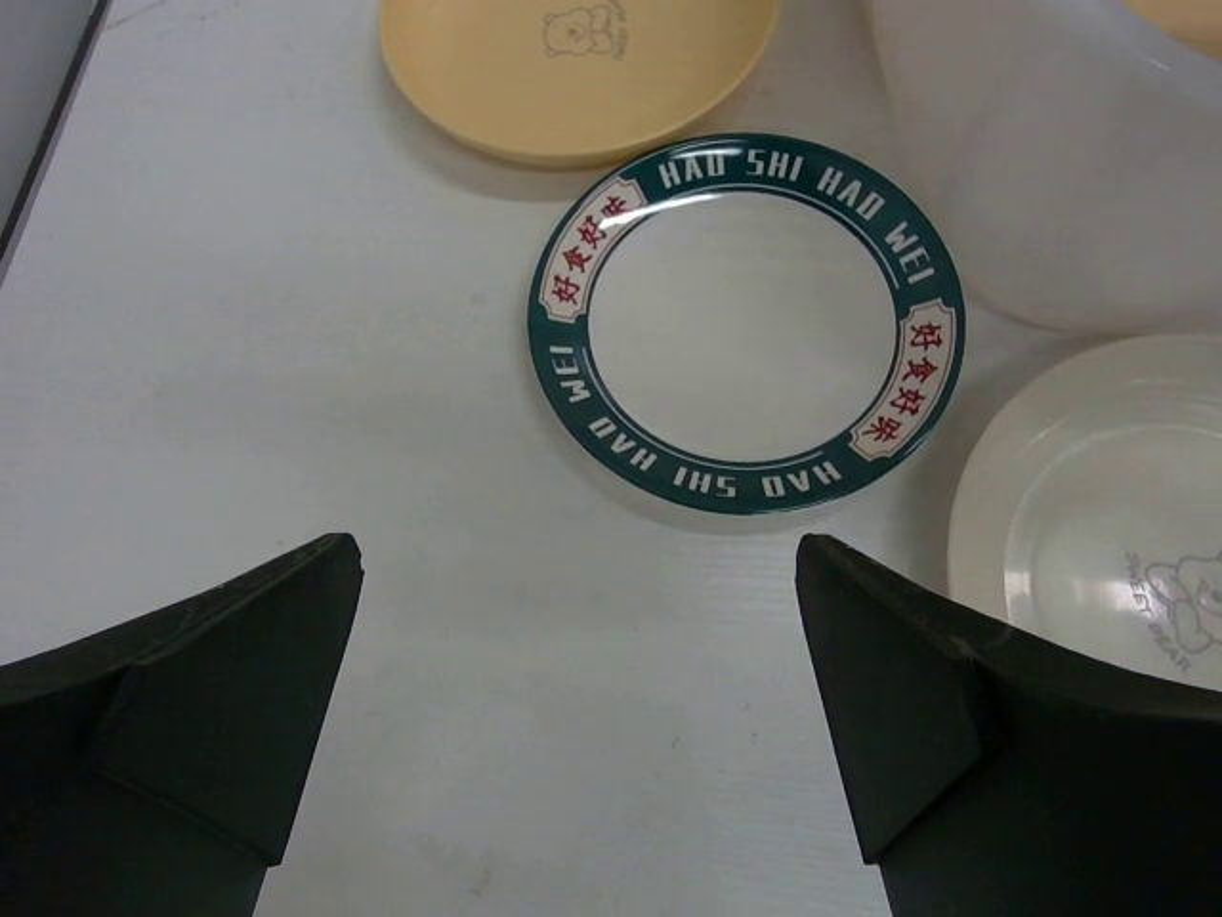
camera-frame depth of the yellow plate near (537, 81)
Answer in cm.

roughly 37.7 cm

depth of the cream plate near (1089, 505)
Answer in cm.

roughly 28.8 cm

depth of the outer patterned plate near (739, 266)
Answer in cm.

roughly 33.5 cm

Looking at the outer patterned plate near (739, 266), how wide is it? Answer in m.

roughly 0.180 m

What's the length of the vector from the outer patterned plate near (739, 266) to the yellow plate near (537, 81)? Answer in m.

roughly 0.149 m

